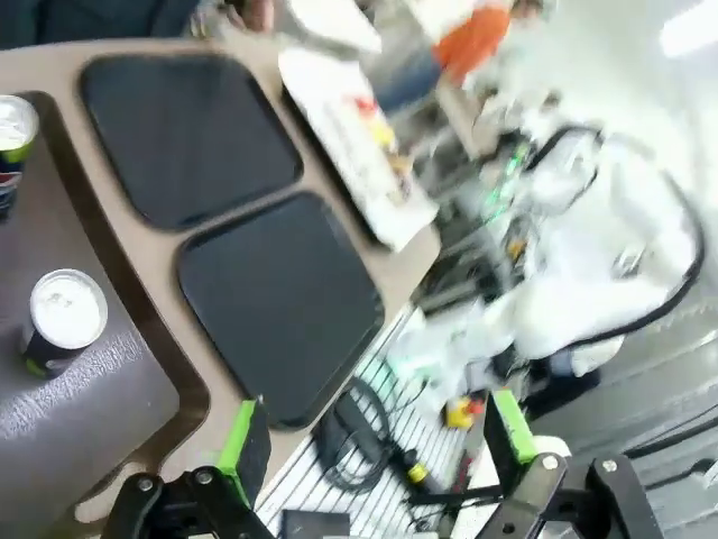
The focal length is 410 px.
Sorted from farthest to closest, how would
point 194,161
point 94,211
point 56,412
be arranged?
point 194,161, point 94,211, point 56,412

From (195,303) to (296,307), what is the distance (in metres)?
0.159

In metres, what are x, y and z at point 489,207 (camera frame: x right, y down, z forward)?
(0.796, -0.410, 2.362)

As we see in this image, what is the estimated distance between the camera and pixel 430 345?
3.166 feet

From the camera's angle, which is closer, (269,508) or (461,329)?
(269,508)

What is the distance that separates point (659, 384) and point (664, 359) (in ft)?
0.749

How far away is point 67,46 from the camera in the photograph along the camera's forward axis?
0.358 metres

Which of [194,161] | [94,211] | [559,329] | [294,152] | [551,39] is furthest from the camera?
[551,39]

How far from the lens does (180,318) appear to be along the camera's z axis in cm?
39.6

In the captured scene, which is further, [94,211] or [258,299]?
[258,299]

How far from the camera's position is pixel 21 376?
0.243m

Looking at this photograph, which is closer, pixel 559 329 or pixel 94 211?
pixel 94 211

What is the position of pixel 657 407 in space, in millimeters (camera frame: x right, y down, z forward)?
(2584, 1139, 2705)

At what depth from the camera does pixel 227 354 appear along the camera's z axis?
41.9cm

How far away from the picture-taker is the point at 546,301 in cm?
76.9

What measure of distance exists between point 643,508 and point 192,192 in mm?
505

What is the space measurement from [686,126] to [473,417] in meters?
3.184

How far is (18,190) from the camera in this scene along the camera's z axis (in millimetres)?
283

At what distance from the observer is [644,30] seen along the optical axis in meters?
2.278

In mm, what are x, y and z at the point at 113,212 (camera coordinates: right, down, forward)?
(-255, -65, 370)

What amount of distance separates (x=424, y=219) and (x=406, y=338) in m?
0.301

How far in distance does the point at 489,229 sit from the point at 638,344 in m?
2.131

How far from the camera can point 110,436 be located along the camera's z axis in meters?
0.289
